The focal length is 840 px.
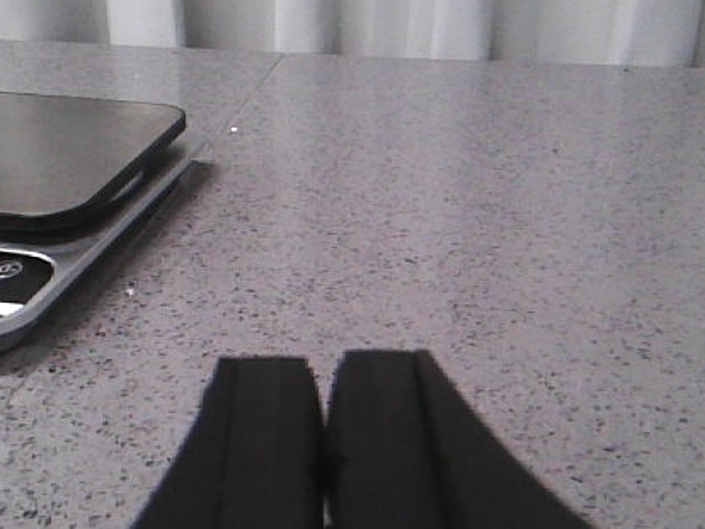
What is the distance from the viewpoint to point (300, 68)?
665 mm

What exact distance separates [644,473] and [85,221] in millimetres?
226

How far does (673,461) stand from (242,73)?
46.9cm

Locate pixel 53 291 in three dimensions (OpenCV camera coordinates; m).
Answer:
(-0.107, 0.010, 0.298)

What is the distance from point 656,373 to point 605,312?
4.1 centimetres

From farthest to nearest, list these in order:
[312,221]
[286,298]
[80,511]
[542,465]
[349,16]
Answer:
[349,16]
[312,221]
[286,298]
[542,465]
[80,511]

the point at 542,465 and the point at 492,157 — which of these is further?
the point at 492,157

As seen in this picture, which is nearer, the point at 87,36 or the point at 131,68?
the point at 131,68

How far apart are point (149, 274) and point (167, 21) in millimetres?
422

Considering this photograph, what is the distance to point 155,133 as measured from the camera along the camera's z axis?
0.403 metres

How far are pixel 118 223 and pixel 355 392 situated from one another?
0.877ft

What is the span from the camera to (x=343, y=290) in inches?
13.80

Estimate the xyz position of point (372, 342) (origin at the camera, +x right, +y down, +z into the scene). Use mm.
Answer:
(7, 29, 317)

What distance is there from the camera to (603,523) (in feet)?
0.801

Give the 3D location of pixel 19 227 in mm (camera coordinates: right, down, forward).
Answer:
(-130, -14, 322)

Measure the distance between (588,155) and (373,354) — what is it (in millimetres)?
422

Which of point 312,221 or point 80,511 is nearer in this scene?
point 80,511

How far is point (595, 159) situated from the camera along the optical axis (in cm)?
49.6

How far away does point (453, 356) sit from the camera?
31.2 cm

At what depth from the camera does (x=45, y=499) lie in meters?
0.240

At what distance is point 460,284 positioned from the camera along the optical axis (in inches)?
14.14

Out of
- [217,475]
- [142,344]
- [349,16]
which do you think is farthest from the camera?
[349,16]

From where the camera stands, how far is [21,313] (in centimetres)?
28.5
